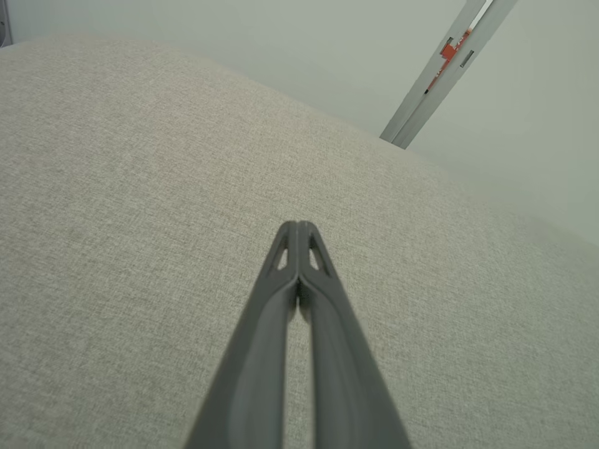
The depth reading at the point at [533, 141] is 0.696 m.
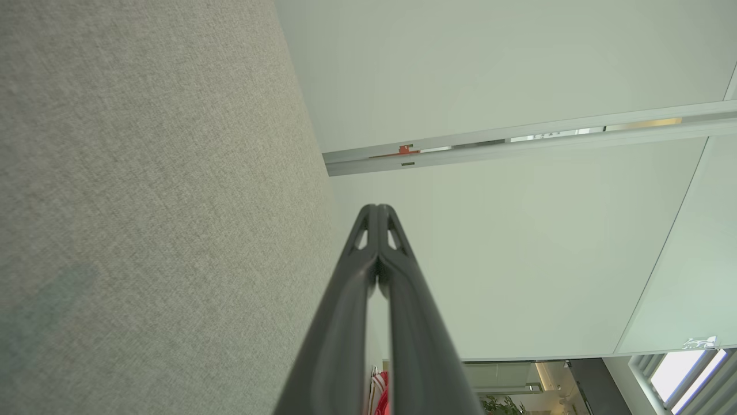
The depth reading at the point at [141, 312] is 0.142 m.
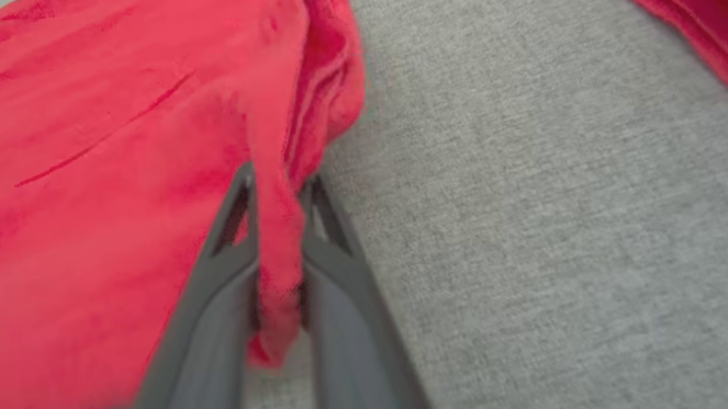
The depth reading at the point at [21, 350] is 0.131 m.
